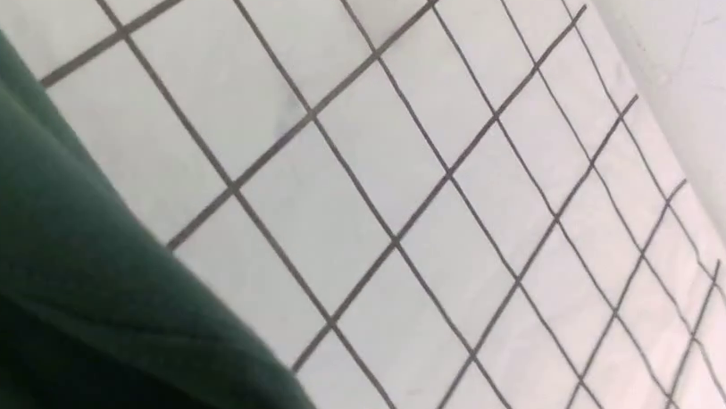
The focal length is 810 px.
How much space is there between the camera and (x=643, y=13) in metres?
0.38

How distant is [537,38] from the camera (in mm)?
335

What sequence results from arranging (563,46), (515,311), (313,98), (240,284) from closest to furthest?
(240,284), (313,98), (515,311), (563,46)

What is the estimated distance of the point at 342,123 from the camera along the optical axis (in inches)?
9.62

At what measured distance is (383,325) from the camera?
0.775ft

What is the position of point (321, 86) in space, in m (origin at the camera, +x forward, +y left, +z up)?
(0.241, 0.012, 0.035)

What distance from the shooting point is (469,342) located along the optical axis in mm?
261

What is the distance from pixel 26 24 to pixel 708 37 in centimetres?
29.1

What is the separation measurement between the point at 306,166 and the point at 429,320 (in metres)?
0.06

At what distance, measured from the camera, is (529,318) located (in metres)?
0.29

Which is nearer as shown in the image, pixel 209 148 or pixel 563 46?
pixel 209 148

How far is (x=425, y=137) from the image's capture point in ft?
0.89

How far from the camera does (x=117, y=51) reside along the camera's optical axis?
0.653 feet

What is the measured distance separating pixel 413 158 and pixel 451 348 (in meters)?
0.06

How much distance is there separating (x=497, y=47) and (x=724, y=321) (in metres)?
0.19

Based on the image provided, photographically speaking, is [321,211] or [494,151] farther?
[494,151]

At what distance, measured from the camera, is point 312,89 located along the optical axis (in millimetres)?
238

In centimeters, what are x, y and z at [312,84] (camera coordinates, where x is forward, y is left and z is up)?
(23.9, 1.5, 3.5)

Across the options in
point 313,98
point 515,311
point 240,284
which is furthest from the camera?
point 515,311

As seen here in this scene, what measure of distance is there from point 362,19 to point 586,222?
0.13 m

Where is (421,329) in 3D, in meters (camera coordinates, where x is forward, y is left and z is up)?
(0.247, -0.018, -0.038)

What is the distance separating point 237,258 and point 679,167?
0.27 m

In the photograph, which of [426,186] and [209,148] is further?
[426,186]
